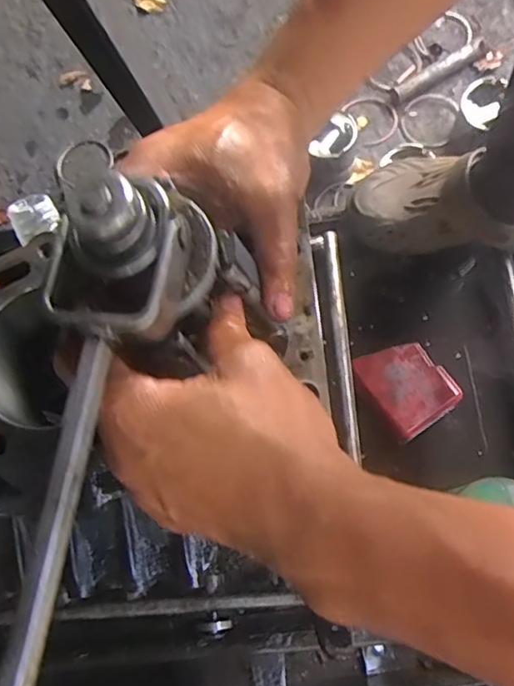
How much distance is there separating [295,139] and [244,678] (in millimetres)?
743

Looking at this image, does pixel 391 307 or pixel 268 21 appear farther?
pixel 268 21

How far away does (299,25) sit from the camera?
0.30 meters

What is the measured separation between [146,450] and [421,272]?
76.1 centimetres

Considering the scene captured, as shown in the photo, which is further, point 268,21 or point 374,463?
point 268,21

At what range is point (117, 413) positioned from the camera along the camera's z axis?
22.3cm

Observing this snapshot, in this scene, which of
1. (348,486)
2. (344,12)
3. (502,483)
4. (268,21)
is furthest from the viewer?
(268,21)

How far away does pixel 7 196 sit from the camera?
3.473 feet

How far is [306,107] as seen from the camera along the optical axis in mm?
308

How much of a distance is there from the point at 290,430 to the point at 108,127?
98.8 cm

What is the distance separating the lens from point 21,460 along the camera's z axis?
35.7 cm

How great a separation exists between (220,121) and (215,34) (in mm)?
894

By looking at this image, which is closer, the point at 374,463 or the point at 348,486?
the point at 348,486

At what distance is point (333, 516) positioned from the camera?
0.628 ft

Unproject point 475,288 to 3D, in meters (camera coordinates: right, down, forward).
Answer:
(0.327, -0.080, 0.878)

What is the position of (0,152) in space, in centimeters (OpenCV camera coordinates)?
(-44.8, -33.0, 106.3)

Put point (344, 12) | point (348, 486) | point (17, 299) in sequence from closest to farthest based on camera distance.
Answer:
point (348, 486) → point (344, 12) → point (17, 299)

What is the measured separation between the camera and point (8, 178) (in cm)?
106.2

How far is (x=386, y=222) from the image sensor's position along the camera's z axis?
71.4cm

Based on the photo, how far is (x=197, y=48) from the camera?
108.4 cm

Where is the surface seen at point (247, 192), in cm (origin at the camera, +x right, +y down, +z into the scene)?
(-0.4, -7.3, 29.1)

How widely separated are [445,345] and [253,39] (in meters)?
0.68

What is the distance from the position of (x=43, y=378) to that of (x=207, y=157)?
0.21m
